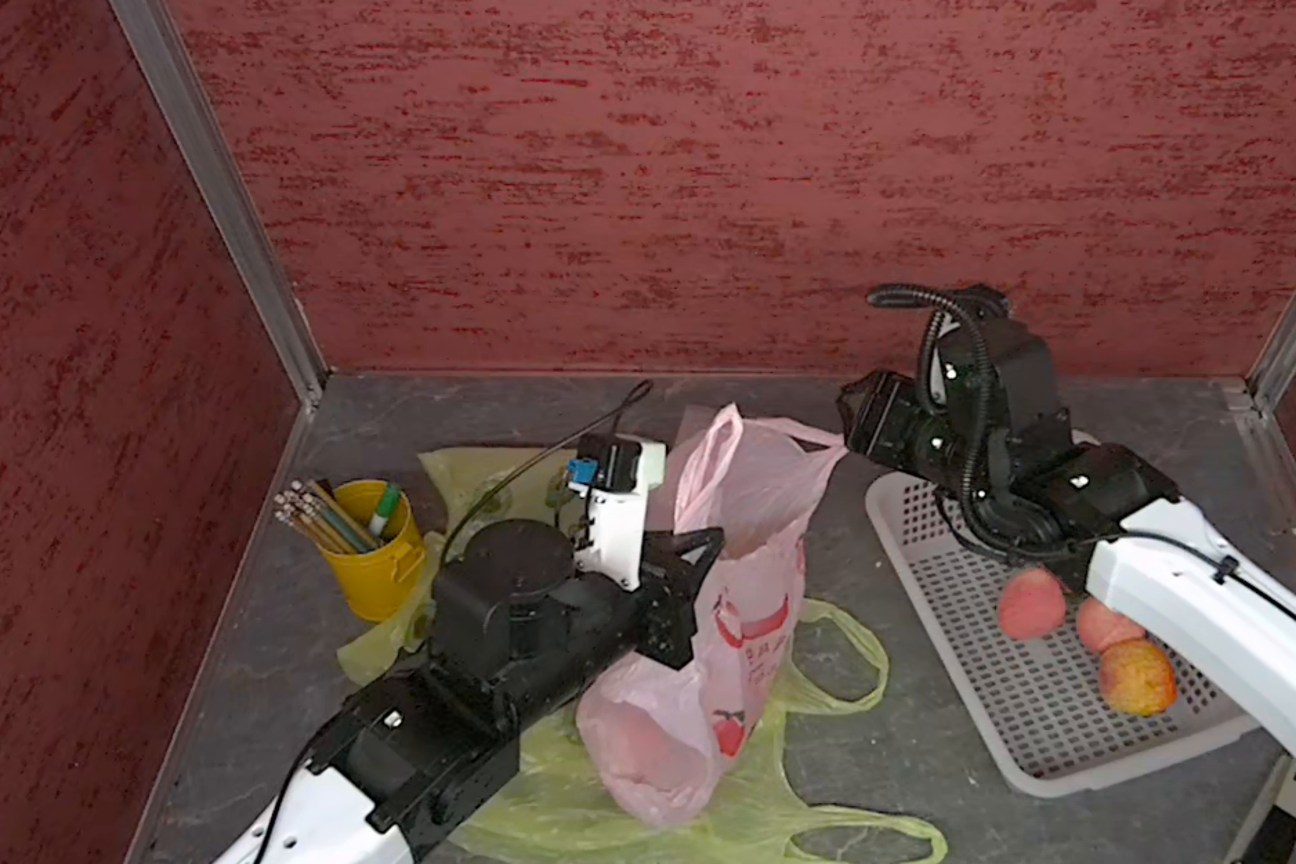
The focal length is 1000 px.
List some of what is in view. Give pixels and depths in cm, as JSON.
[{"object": "yellow pencil cup", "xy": [382, 578], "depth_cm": 95.5}]
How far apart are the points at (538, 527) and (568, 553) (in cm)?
2.6
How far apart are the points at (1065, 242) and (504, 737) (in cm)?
84.5
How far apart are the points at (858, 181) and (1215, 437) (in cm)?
53.5
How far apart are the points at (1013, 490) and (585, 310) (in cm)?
69.6
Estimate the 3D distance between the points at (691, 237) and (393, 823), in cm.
75.7
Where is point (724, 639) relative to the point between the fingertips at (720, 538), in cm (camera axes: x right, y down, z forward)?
0.2, 7.6, 3.0
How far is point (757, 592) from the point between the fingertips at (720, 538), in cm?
8.8
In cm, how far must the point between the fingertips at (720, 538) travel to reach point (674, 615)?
10.8
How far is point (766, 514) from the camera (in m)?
0.92
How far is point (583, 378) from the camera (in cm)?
123.9
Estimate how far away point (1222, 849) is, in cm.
87.5
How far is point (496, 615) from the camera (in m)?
0.50
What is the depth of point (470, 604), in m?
0.50
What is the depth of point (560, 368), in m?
1.27
